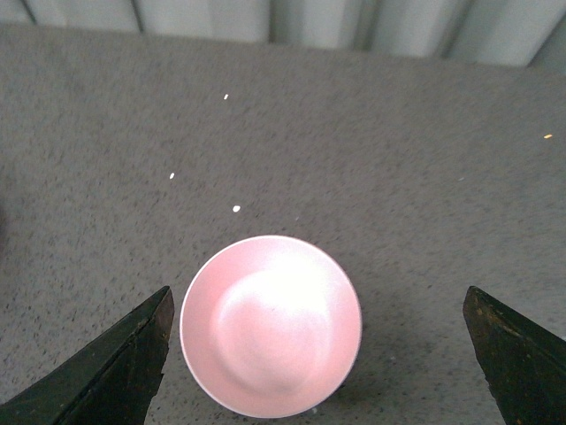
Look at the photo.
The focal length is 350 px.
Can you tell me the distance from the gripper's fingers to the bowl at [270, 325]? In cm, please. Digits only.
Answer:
18.3
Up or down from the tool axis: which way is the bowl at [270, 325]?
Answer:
down
